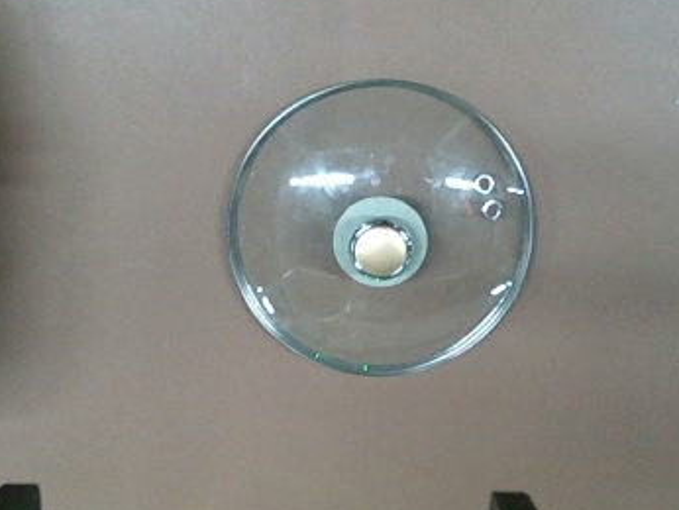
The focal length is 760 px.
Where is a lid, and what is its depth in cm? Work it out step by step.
Location: (383, 226)
Endpoints: (230, 227), (532, 227)
Size in the image = 532 − 230 = 302 px
Physical size ≈ 23.9 cm
Depth = focal length × physical size / size in the image = 760 × 23.9 / 302 = 60.1 cm
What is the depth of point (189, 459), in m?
0.671
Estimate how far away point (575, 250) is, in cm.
60.3
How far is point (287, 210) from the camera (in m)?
0.607
